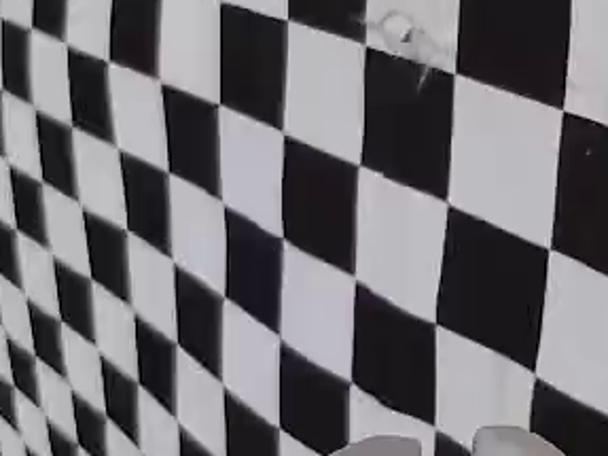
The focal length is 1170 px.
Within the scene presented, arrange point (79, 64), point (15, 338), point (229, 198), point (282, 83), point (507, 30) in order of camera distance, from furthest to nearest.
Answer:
point (15, 338), point (79, 64), point (229, 198), point (282, 83), point (507, 30)

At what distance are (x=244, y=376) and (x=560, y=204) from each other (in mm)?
95

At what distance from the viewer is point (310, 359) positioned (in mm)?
211

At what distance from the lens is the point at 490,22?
0.156 m

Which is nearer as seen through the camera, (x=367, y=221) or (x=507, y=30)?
(x=507, y=30)

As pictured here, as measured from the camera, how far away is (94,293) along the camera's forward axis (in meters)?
0.284

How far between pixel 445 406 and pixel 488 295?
0.078 ft

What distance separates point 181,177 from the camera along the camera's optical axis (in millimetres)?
234

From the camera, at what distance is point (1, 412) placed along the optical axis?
0.372 meters

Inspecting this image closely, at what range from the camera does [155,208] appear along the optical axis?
24.6cm

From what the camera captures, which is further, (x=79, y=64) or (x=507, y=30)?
(x=79, y=64)

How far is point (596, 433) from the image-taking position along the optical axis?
0.160 meters

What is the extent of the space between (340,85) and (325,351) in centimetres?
4.9

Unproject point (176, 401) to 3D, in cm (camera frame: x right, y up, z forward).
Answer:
(-2.9, -3.9, 26.1)

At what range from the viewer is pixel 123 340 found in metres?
0.276

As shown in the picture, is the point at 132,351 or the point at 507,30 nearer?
the point at 507,30

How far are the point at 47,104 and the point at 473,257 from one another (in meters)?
0.139

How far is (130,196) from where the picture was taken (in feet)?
0.831

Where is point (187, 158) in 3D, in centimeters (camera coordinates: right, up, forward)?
(-2.3, 1.4, 22.9)

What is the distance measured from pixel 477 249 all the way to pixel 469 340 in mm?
15

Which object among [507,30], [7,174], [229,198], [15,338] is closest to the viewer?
[507,30]

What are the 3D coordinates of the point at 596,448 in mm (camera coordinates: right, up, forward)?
(42, -31, 160)

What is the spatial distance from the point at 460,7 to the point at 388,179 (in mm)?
33
